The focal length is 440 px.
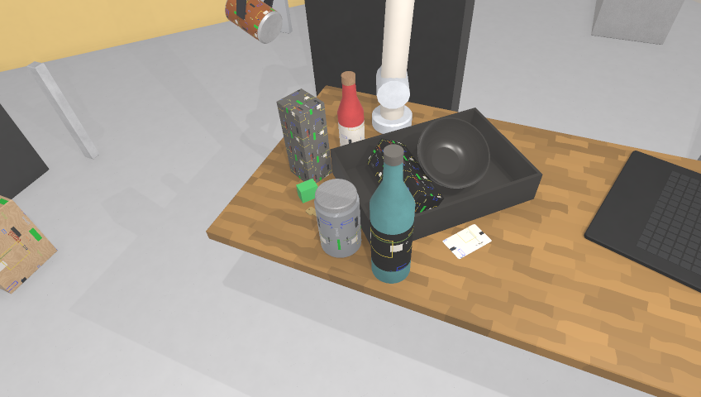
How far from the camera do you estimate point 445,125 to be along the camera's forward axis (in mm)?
993

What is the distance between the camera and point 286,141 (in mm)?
1002

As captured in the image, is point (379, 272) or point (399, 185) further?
point (379, 272)

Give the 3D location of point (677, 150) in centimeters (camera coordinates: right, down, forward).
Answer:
(170.0, -24.7, 230.3)

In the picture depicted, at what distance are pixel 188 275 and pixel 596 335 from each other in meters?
1.63

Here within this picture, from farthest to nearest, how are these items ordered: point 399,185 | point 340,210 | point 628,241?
point 628,241, point 340,210, point 399,185

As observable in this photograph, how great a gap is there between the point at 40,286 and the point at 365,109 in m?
1.68

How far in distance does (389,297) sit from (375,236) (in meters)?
0.14

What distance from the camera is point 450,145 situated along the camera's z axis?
3.333 feet

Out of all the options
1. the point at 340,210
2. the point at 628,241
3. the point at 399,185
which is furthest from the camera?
the point at 628,241

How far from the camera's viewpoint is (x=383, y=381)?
157.6cm

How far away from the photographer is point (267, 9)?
0.94 meters

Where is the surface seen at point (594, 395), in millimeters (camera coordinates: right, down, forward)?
(831, 670, 1506)

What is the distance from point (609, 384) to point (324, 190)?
1.35 m

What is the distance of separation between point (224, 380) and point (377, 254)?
1.11 meters

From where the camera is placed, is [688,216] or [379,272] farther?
[688,216]

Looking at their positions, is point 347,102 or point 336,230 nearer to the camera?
point 336,230

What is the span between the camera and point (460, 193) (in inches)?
39.13

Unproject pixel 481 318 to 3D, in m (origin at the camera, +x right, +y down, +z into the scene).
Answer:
(0.233, 0.214, 0.789)

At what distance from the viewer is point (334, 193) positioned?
31.88 inches

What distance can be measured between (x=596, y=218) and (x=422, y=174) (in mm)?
368

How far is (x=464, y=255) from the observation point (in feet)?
2.90

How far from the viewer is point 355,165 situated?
1.07 m
